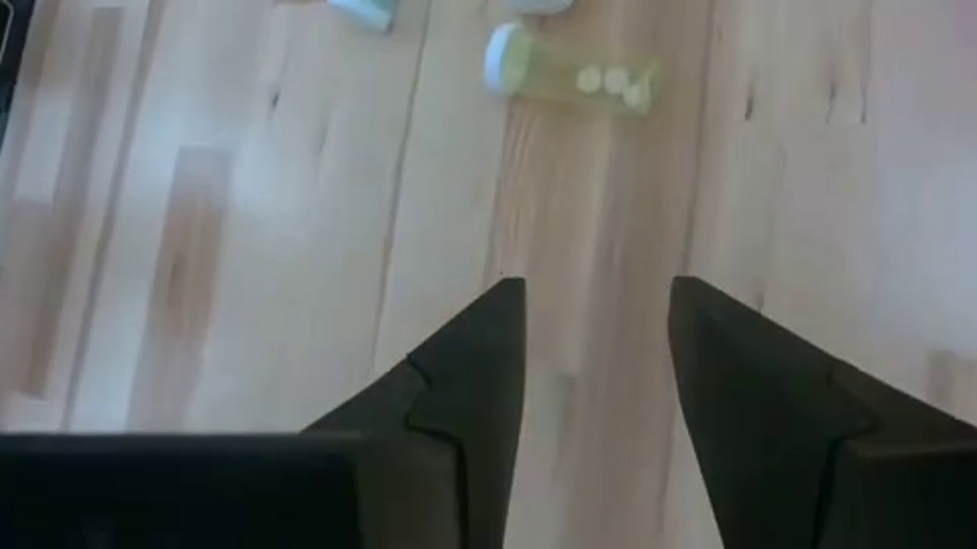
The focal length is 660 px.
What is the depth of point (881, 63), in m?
0.219
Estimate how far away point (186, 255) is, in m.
0.314
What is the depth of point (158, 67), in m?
0.342
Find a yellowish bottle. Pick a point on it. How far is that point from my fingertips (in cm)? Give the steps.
Where the fingertips would meet: pixel (600, 300), depth ≈ 10.9 cm
Yellowish bottle: pixel (541, 71), depth ≈ 25.3 cm
Ahead = object depth - fingertip depth = 25.3 - 10.9 = 14.4 cm
Right of the fingertips ≈ -0.9 cm
Down from the fingertips ≈ -6.3 cm
Distance = √(ahead² + right² + down²) = √(14.4² + (-0.9)² + (-6.3)²) = 15.7 cm
